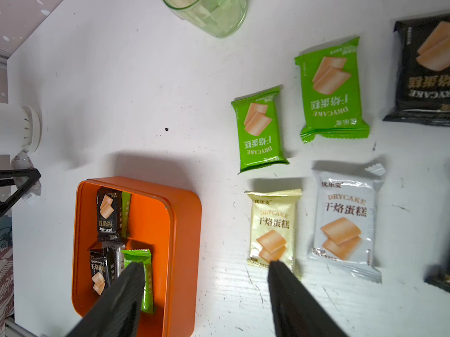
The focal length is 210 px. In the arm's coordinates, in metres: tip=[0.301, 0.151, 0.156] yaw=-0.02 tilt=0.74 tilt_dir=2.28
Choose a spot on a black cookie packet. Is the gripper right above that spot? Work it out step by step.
Black cookie packet: pixel (443, 42)
Spot straight below the gripper: (273, 215)
Offset right in the image ≈ 0.121 m
Offset up in the image ≈ 0.130 m
Image right, in the arm's axes = (cos(yaw), sin(yaw)) = (cos(-0.02), sin(-0.02)) = (1.000, -0.020)
Image up, in the arm's axes = (-sin(yaw), cos(yaw)) = (0.020, 1.000)
Move = offset right * image right + offset up * image up = 0.121 * (1.000, -0.020) + 0.130 * (0.020, 1.000) = (0.124, 0.128) m
Goal = tip + move = (0.301, 0.151) + (0.124, 0.128) = (0.425, 0.279) m
Distance to move = sqrt(0.124^2 + 0.128^2) = 0.178 m
Lined up (within 0.02 m)? 0.178 >= 0.02, so no
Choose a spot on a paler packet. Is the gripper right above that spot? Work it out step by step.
Paler packet: pixel (345, 209)
Spot straight below the gripper: (273, 215)
Offset right in the image ≈ 0.060 m
Offset up in the image ≈ 0.012 m
Image right, in the arm's axes = (cos(yaw), sin(yaw)) = (cos(-0.02), sin(-0.02)) = (1.000, -0.020)
Image up, in the arm's axes = (-sin(yaw), cos(yaw)) = (0.020, 1.000)
Move = offset right * image right + offset up * image up = 0.060 * (1.000, -0.020) + 0.012 * (0.020, 1.000) = (0.060, 0.011) m
Goal = tip + move = (0.301, 0.151) + (0.060, 0.011) = (0.361, 0.162) m
Distance to move = sqrt(0.060^2 + 0.011^2) = 0.061 m
Lined up (within 0.02 m)? 0.061 >= 0.02, so no
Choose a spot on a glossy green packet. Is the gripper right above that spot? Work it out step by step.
Glossy green packet: pixel (329, 65)
Spot straight below the gripper: (273, 215)
Offset right in the image ≈ 0.050 m
Offset up in the image ≈ 0.131 m
Image right, in the arm's axes = (cos(yaw), sin(yaw)) = (cos(-0.02), sin(-0.02)) = (1.000, -0.020)
Image up, in the arm's axes = (-sin(yaw), cos(yaw)) = (0.020, 1.000)
Move = offset right * image right + offset up * image up = 0.050 * (1.000, -0.020) + 0.131 * (0.020, 1.000) = (0.053, 0.130) m
Goal = tip + move = (0.301, 0.151) + (0.053, 0.130) = (0.354, 0.281) m
Distance to move = sqrt(0.053^2 + 0.130^2) = 0.140 m
Lined up (within 0.02 m)? 0.140 >= 0.02, so no
